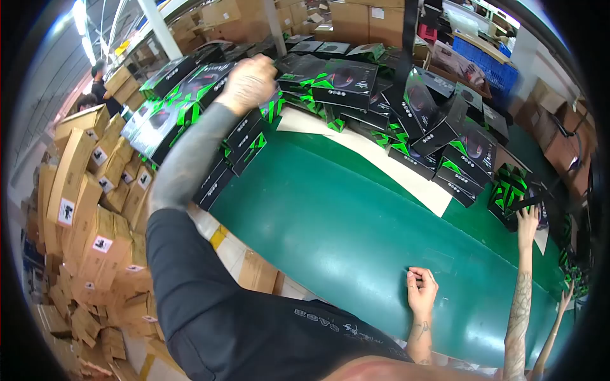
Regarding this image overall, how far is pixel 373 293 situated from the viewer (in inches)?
16.52

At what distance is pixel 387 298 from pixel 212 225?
53.79 inches

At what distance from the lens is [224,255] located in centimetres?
119.8

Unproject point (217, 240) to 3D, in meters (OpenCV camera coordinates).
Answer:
(-0.637, 0.321, 1.261)

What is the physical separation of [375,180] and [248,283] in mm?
841

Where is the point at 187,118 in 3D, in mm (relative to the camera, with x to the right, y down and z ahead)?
(-252, -164, 332)

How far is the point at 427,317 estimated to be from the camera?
316 mm

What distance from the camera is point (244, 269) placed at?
992mm

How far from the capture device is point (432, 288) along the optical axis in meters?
0.337

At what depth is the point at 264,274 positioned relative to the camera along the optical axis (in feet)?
3.245

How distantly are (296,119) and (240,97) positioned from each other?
0.405 meters

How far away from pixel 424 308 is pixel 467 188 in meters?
0.355

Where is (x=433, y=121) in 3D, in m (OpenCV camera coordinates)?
(0.369, -0.217, 0.447)

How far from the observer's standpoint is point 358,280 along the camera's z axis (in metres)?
0.442

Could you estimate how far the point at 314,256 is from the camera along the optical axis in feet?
1.609

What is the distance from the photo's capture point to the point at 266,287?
0.970 metres
